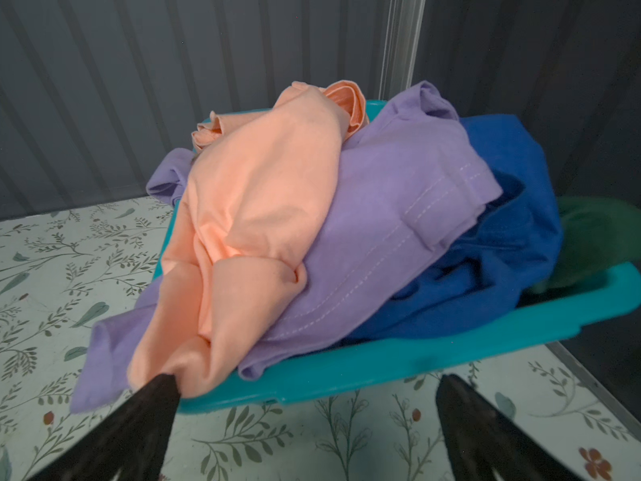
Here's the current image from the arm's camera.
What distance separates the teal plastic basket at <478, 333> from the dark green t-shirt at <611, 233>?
My estimate is 106 millimetres.
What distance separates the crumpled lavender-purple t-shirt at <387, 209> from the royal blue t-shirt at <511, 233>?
My estimate is 71 millimetres.
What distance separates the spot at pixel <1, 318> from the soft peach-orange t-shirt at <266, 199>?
My estimate is 319 millimetres.
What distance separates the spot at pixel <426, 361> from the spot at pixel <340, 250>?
My estimate is 57 millimetres.
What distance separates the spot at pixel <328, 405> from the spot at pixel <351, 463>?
My estimate is 35 millimetres.
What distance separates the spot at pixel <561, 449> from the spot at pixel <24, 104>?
My estimate is 629 millimetres.
